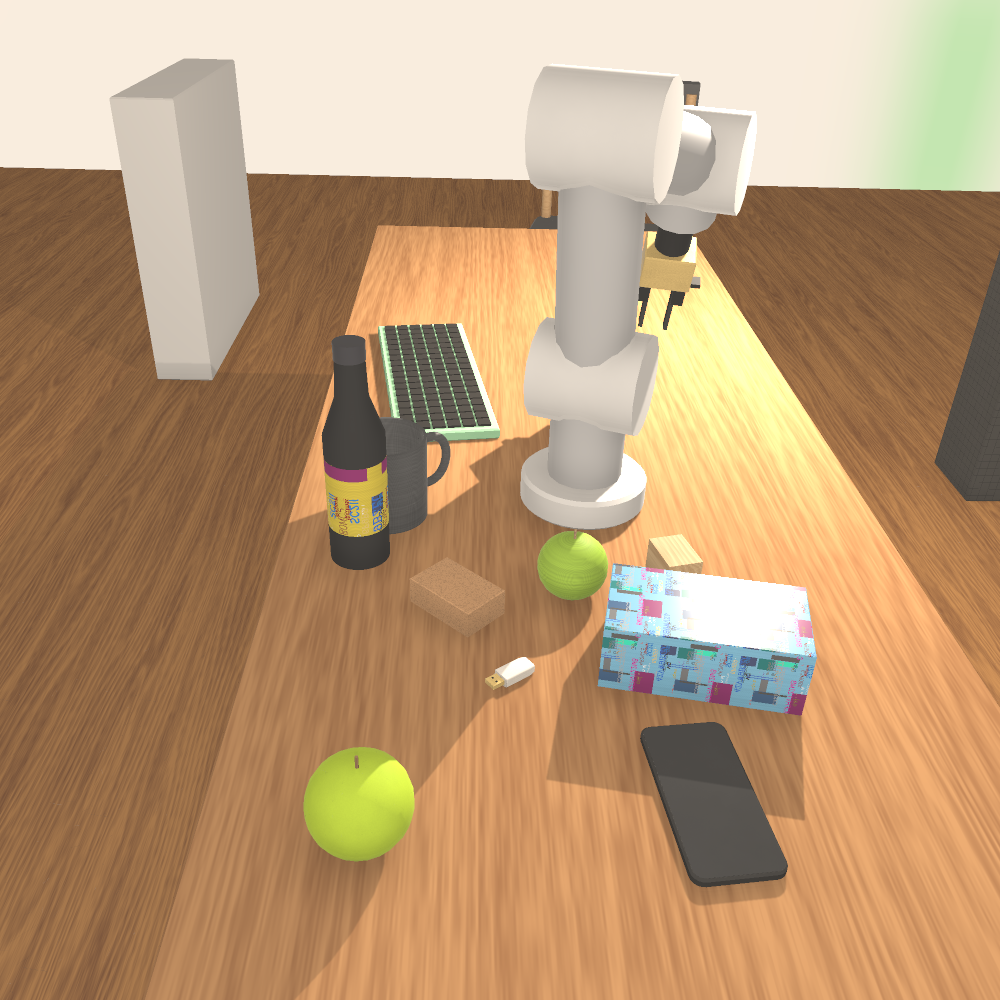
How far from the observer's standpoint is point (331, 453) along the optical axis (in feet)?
2.923

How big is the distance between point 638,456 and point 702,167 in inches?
13.69

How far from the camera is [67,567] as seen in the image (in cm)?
206.3

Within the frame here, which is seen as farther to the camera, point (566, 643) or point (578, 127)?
point (566, 643)

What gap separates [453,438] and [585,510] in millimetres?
246

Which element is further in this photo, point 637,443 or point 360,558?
point 637,443

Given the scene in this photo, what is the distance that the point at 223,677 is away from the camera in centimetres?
178.6

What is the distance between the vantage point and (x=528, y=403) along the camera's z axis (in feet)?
3.257

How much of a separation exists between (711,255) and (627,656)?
11.725 ft

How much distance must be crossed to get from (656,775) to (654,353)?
45.1cm

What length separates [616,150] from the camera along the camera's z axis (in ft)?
2.641

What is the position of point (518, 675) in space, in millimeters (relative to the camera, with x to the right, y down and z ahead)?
(16, 150, 818)

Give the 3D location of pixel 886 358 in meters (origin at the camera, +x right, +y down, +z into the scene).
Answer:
(1.283, -0.470, 3.178)

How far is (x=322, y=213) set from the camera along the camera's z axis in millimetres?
4451

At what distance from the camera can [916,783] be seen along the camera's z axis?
2.426 ft

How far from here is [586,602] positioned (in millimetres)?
920
